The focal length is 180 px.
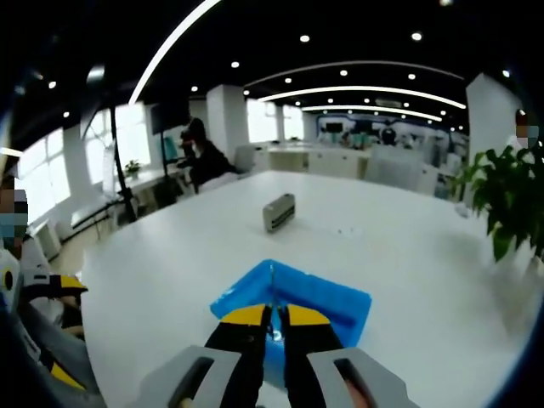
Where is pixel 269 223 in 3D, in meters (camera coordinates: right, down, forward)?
(-0.013, 0.018, 0.438)

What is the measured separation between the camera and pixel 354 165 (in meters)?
2.19

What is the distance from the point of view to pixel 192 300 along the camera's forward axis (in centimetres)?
26.0

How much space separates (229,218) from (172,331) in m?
0.38

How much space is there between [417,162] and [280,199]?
4.218 feet

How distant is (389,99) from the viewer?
10.832 ft

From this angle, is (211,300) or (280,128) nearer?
(211,300)

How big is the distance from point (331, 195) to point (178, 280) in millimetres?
598

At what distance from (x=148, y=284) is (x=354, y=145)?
5138 mm

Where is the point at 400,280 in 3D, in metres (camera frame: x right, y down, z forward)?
(0.235, 0.119, 0.259)

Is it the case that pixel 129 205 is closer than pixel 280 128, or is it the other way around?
pixel 129 205

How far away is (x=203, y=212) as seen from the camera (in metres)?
0.62

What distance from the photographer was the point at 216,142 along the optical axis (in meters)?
3.46

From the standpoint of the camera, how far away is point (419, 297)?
210 mm

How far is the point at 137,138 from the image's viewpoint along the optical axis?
9.251 feet

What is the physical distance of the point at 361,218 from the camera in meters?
0.49

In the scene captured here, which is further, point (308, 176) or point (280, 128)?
point (280, 128)
